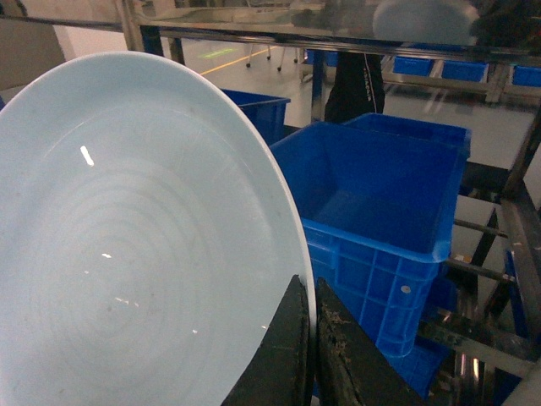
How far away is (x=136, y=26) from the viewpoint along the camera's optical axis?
561mm

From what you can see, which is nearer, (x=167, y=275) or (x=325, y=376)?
(x=325, y=376)

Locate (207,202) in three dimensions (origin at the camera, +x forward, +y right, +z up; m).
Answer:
(0.120, -0.024, 0.003)

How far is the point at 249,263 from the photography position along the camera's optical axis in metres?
0.112

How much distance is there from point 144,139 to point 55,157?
4.5 centimetres

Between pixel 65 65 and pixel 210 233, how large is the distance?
0.082 metres

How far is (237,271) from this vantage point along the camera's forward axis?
0.374ft

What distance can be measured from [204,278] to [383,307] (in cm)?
34.2

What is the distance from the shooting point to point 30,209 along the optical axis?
0.478 ft

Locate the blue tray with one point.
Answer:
(372, 190)

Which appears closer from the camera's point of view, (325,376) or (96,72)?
(325,376)

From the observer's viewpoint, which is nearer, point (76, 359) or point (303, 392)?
point (303, 392)

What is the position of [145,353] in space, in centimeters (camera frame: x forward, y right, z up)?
(12.5, -4.8, -5.3)

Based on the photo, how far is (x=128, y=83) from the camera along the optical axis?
0.407 ft

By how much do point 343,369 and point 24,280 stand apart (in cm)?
14.3

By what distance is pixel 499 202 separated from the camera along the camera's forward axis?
94.4cm

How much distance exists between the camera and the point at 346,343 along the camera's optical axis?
0.072m

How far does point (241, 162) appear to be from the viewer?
0.109 metres
